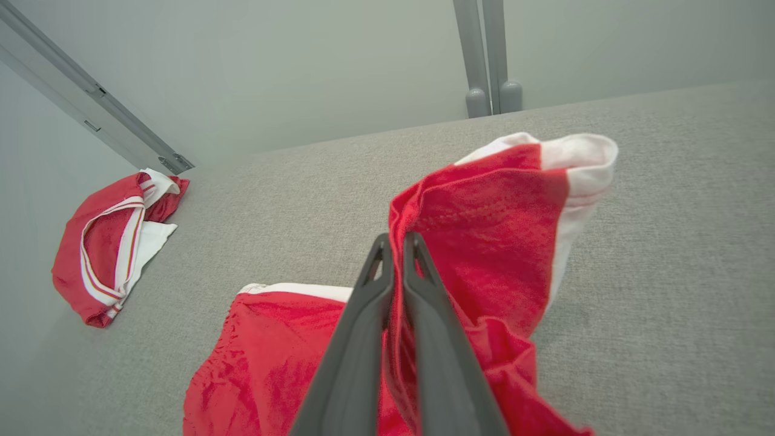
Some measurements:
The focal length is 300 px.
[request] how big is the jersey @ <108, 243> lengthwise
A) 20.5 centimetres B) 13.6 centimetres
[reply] A
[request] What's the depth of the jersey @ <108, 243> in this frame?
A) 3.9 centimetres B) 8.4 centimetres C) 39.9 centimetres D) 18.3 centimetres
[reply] C
